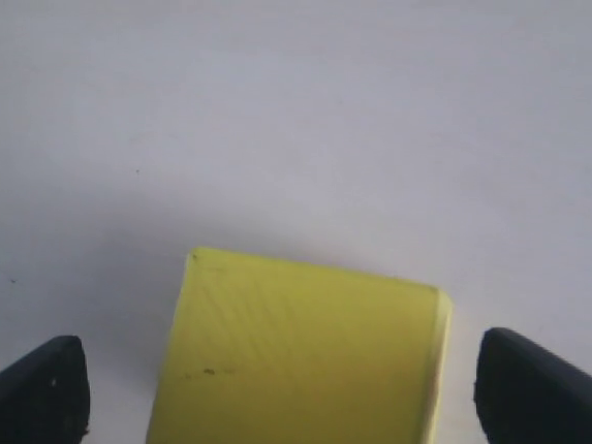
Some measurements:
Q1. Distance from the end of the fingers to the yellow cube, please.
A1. roughly 0.5 inches

